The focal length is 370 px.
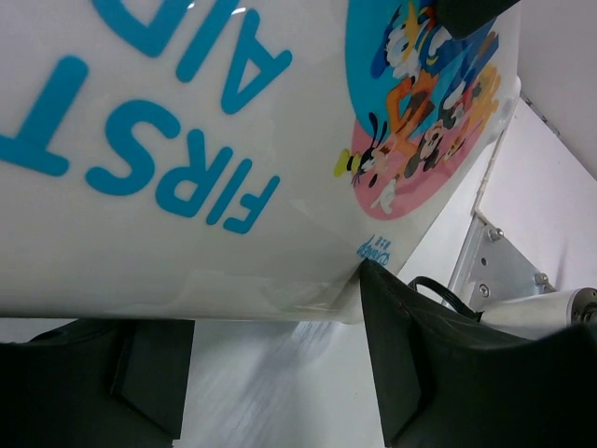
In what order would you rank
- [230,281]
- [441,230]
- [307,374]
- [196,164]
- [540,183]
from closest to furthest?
1. [196,164]
2. [230,281]
3. [307,374]
4. [441,230]
5. [540,183]

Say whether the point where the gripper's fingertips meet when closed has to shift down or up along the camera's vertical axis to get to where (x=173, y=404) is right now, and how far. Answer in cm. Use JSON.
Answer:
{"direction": "down", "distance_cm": 3.4}

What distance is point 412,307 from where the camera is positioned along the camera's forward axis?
9.4 centimetres

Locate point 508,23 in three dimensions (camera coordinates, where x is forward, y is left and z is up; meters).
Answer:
(0.124, -0.071, 0.069)

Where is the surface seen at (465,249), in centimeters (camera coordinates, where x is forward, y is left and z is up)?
(29.7, -13.4, -2.0)

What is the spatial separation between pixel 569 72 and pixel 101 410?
0.486m

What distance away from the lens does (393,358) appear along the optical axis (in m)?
0.100

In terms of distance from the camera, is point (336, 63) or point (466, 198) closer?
point (336, 63)

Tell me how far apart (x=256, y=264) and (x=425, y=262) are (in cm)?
21.2

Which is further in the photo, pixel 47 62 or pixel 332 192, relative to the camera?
pixel 332 192

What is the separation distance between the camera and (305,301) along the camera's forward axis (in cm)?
12.3

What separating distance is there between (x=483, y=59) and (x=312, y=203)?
8.0cm

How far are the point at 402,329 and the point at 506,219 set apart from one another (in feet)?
0.967

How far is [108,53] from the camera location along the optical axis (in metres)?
0.048

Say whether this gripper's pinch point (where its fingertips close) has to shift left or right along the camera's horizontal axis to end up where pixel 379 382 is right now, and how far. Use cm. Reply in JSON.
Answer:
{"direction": "right", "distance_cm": 3.2}

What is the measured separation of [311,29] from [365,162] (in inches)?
1.79

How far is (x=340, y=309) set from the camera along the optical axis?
14.5 cm

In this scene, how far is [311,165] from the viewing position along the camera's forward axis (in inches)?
3.53

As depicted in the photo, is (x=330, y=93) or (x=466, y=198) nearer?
(x=330, y=93)

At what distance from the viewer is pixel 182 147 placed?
62 millimetres

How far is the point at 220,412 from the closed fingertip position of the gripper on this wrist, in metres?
0.087

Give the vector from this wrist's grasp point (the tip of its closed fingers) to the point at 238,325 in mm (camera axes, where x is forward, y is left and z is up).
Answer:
(49, 28, -36)

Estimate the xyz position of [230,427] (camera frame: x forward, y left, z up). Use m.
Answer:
(0.180, 0.035, -0.101)

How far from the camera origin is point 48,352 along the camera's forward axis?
5.6 cm

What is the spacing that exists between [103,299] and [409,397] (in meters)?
0.070

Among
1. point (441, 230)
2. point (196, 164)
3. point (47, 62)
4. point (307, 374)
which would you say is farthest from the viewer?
point (441, 230)

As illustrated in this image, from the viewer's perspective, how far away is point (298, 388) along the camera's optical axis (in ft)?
0.662
